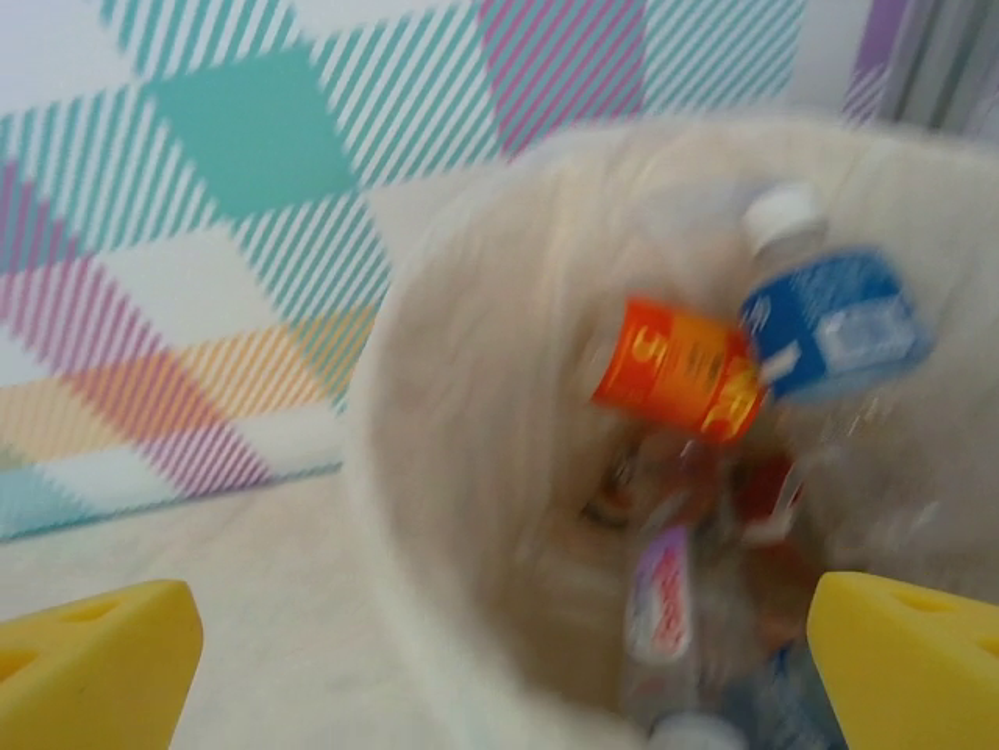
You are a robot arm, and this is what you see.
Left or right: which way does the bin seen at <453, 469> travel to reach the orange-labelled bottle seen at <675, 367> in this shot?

right

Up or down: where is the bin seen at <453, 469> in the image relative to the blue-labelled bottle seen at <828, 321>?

down

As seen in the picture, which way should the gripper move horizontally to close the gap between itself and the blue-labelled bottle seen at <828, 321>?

right

